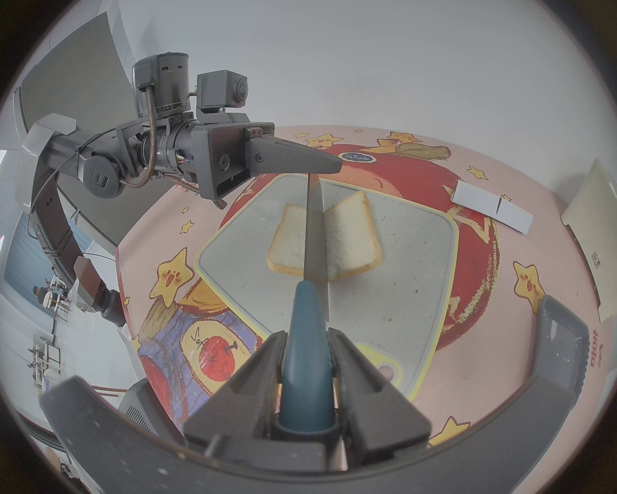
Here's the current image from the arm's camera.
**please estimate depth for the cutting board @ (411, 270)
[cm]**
Around 12.9cm

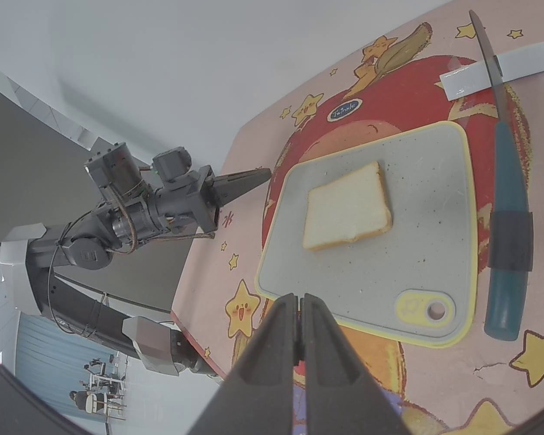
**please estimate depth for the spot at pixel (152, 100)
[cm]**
Around 68.6cm

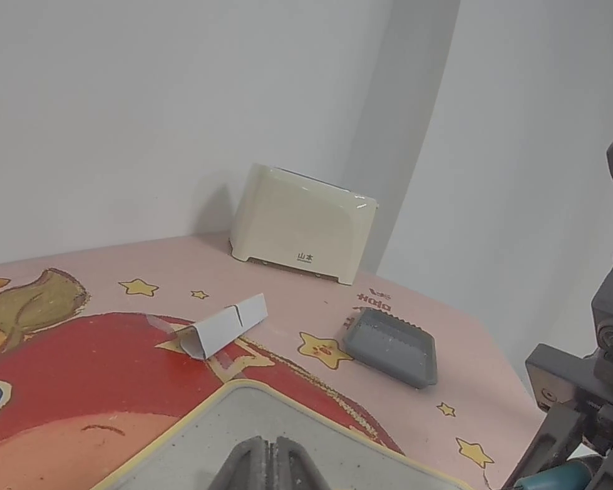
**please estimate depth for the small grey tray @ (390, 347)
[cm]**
Around 36.7cm

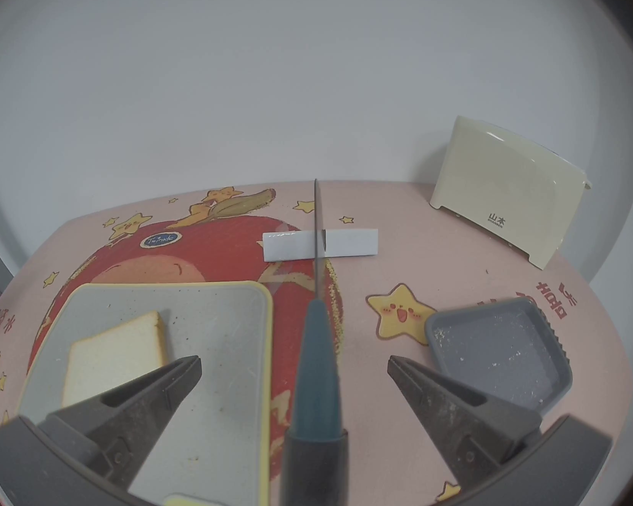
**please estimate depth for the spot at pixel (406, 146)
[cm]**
Around 36.5cm

